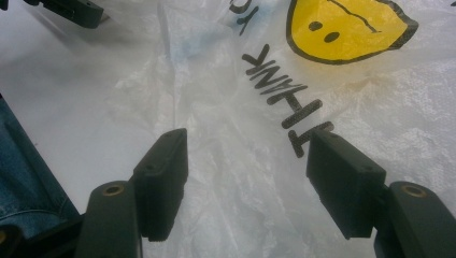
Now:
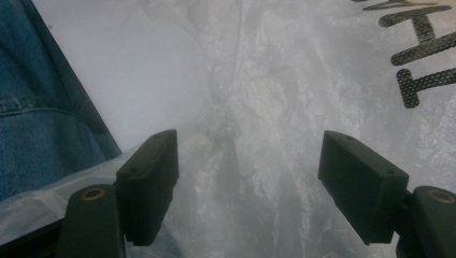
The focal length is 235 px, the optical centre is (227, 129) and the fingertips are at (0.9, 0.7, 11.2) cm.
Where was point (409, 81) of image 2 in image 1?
[295, 138]
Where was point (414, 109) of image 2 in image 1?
[302, 157]
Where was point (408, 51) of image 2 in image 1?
[289, 118]
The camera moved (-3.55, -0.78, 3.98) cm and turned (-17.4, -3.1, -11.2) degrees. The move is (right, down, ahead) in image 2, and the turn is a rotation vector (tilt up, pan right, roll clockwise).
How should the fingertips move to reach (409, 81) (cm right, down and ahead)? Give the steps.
In image 1: (295, 138)
Lens distortion: small
Without the rotation = (295, 138) rotated by (17.4, 3.1, 11.2) degrees = (315, 80)
Parallax in x = 315 - 409 = -94 px
Pixels from centre = 315 - 227 = 88 px
Depth = (focal length * move right - pixels from centre * move ahead) / parallax = (235 * (-3.55) - 88 * 3.98) / (-94) = (-834.25 - 350.24) / (-94) = -1184.49 / (-94) = 12.6 cm
Right of the camera = (x - centre x) * depth / focal length = (409 - 227) * 12.6 / 235 = 9.8 cm
Down from the camera = (y - centre y) * depth / focal length = (81 - 129) * 12.6 / 235 = -2.6 cm
Offset = (right, down, depth) - fingertips = (9.8, -2.6, 12.6) - (0.9, 0.7, 11.2) = (8.9, -3.3, 1.4) cm
If I closed now, would that point be between the fingertips? no
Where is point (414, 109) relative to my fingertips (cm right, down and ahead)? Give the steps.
In image 1: (302, 157)
Lens distortion: small
Without the rotation = (302, 157) rotated by (17.4, 3.1, 11.2) degrees = (316, 101)
Parallax in x = 316 - 414 = -98 px
Pixels from centre = 316 - 227 = 89 px
Depth = (focal length * move right - pixels from centre * move ahead) / parallax = (235 * (-3.55) - 89 * 3.98) / (-98) = (-834.25 - 354.22) / (-98) = -1188.47 / (-98) = 12.1 cm
Right of the camera = (x - centre x) * depth / focal length = (414 - 227) * 12.1 / 235 = 9.6 cm
Down from the camera = (y - centre y) * depth / focal length = (109 - 129) * 12.1 / 235 = -1.0 cm
Offset = (right, down, depth) - fingertips = (9.6, -1.0, 12.1) - (0.9, 0.7, 11.2) = (8.7, -1.7, 0.9) cm
If I closed now, would that point be between the fingertips? no
